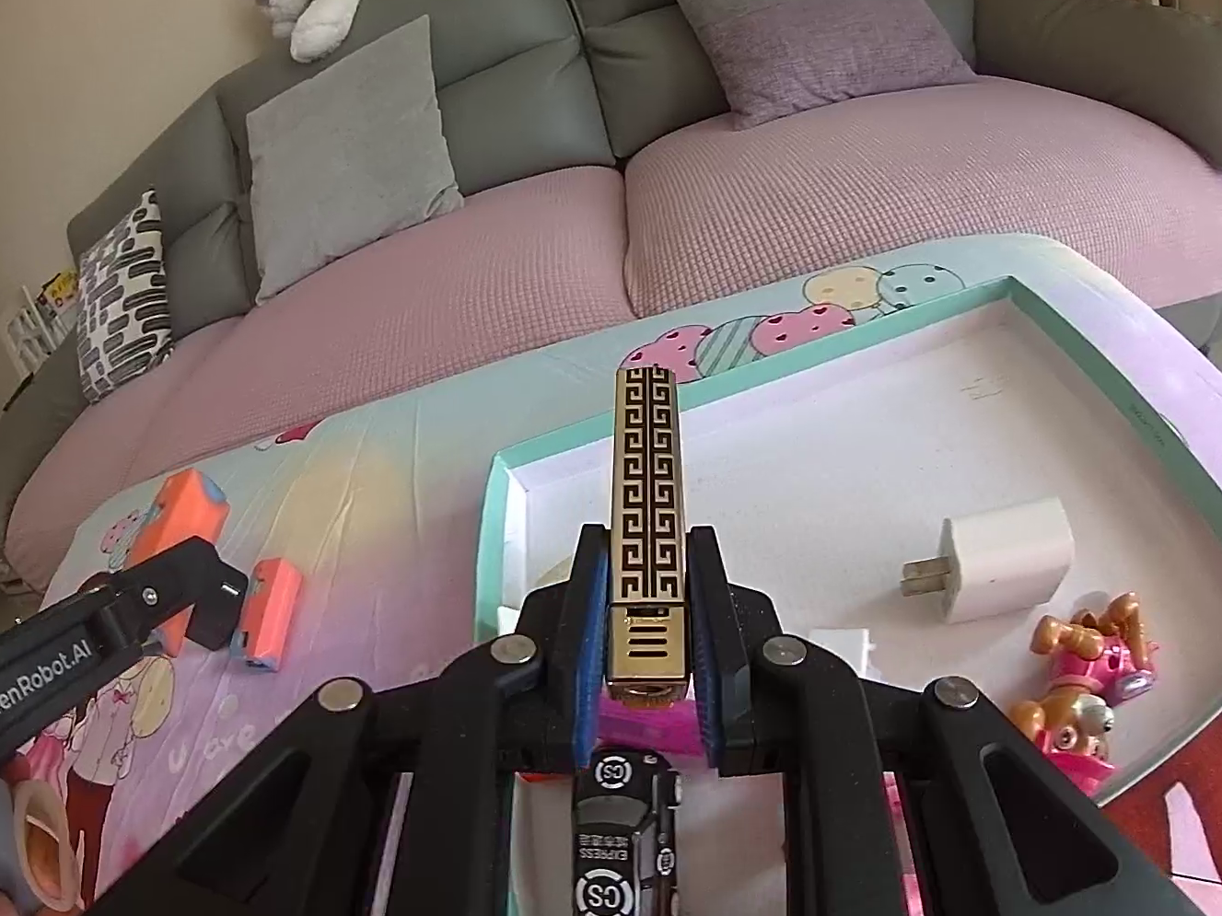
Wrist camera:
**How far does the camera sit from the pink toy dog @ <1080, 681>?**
The depth is 11 cm.

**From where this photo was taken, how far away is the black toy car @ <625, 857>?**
It's about 12 cm away.

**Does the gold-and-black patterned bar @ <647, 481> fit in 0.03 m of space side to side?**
yes

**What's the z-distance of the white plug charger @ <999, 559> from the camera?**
Maybe 14 cm.

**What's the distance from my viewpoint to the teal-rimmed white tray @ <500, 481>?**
27 cm from the camera.

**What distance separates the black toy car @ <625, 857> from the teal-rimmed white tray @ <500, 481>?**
About 18 cm, straight-line.

